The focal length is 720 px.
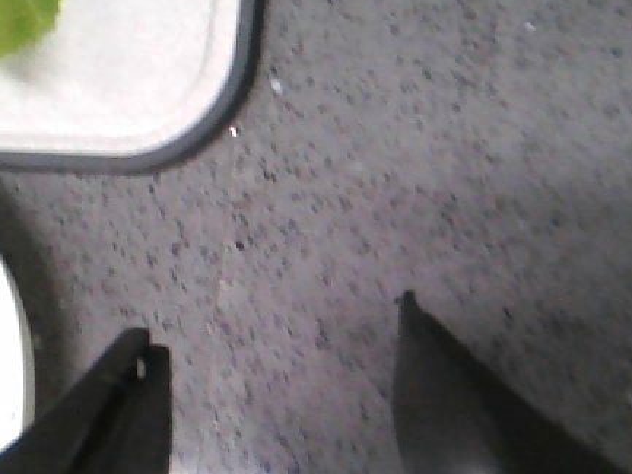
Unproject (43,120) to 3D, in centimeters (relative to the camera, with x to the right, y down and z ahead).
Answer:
(-9.9, -4.2, 25.2)

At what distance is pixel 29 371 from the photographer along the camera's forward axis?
22.4 cm

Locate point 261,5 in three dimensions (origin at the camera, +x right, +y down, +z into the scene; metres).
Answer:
(-0.019, -0.084, 0.254)

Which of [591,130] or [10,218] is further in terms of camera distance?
[10,218]

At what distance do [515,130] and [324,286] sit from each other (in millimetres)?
77

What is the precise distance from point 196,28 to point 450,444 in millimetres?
201

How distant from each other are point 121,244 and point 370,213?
3.35 inches

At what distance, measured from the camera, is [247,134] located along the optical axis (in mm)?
244

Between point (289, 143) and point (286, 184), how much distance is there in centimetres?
1.4

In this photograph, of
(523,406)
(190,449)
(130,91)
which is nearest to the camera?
(523,406)

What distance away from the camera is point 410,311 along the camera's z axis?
19.5 cm

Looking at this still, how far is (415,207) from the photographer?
228 millimetres

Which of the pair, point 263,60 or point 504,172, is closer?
point 504,172

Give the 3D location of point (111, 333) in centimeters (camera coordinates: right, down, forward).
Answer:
(-6.7, 3.2, 23.7)

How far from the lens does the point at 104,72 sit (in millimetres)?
252

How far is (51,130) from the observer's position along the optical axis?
0.821 ft

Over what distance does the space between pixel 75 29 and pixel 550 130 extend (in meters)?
0.171

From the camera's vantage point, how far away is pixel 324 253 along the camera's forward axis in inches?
9.07

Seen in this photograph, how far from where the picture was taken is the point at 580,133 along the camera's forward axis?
22.5 cm

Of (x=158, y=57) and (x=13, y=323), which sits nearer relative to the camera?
(x=13, y=323)

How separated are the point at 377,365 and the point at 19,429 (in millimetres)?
110

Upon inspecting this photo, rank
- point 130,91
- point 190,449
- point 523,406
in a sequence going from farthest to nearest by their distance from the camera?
1. point 130,91
2. point 190,449
3. point 523,406

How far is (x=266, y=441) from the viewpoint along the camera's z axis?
0.724ft
